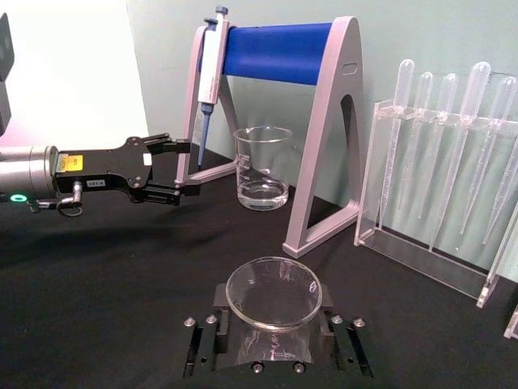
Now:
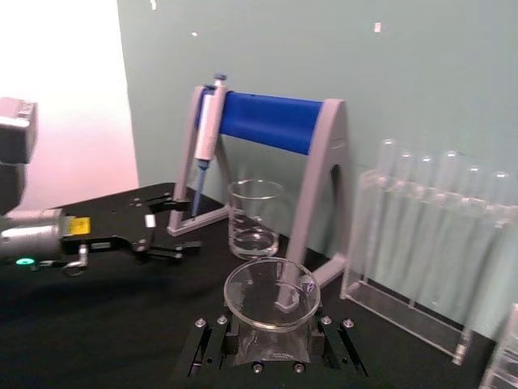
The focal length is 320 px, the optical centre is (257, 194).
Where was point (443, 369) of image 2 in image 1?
[466, 312]
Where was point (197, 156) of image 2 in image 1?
[200, 99]
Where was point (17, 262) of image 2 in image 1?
[11, 198]
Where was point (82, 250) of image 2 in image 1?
[76, 187]
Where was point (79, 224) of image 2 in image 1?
[73, 162]
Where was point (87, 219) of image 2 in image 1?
[81, 156]
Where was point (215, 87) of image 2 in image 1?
[217, 22]
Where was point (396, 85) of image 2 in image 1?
[419, 0]
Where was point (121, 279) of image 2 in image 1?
[125, 228]
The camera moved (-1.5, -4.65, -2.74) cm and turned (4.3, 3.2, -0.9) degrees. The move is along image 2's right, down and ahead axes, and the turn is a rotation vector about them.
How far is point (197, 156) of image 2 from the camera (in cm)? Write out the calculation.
Same point in image 1: (200, 99)
Lens distortion: small
Without the rotation = (200, 99) rotated by (-4.3, -3.2, 0.9) degrees = (184, 123)
Disparity in y = 123 − 156 = -33 px
Pixels from centre = 123 − 194 = -71 px
Depth = (focal length × move down − pixels from centre × move ahead) / disparity = (320 × (-4.65) − (-71) × (-2.74)) / (-33) = (-1488 − 194.54) / (-33) = -1682.54 / (-33) = 51.0 cm
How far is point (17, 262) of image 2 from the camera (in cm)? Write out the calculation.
Same point in image 1: (11, 198)
Lens distortion: small
Without the rotation = (11, 198) rotated by (-4.3, -3.2, 0.9) degrees = (-20, 219)
Disparity in y = 219 − 262 = -43 px
Pixels from centre = 219 − 194 = 25 px
Depth = (focal length × move down − pixels from centre × move ahead) / disparity = (320 × (-4.65) − 25 × (-2.74)) / (-43) = (-1488 − (-68.5)) / (-43) = -1419.5 / (-43) = 33.0 cm
